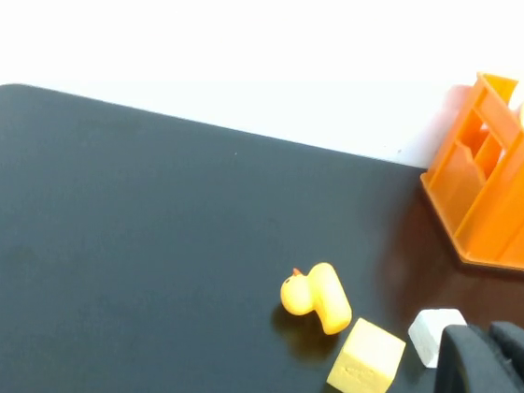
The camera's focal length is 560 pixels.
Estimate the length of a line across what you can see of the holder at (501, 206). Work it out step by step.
Actual size ≈ 18.8 cm
Opposite edges: (493, 74), (493, 266)
Size in the image = 266 - 74 = 192 px
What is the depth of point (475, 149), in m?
0.562
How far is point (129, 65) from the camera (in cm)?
56.8
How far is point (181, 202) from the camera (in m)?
0.501
